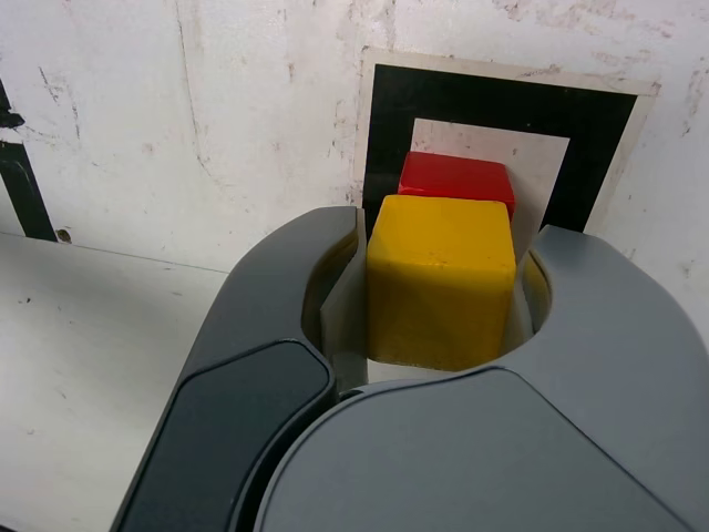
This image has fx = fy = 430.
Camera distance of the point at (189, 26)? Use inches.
Approximately 6.7 in.
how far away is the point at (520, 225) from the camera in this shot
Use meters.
Approximately 0.192 m.
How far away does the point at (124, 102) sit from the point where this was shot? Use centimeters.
Approximately 19.2 cm.
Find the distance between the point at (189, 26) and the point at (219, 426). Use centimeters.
Approximately 16.6 cm.
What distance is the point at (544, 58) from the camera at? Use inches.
Approximately 6.1 in.
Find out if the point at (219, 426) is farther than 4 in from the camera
No.
